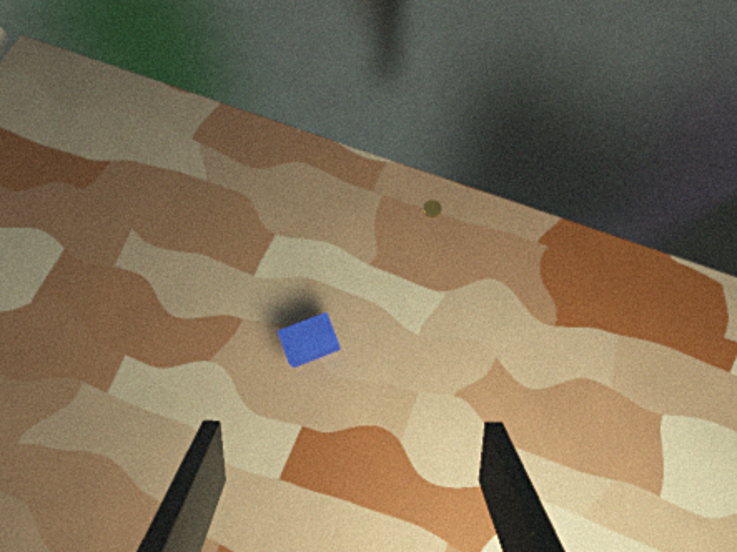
the block at pixel (308, 340) range from camera (cm) = 44
the point at (511, 193) range from camera (cm) = 142
the point at (643, 456) range from camera (cm) = 45
the point at (97, 516) range from camera (cm) = 42
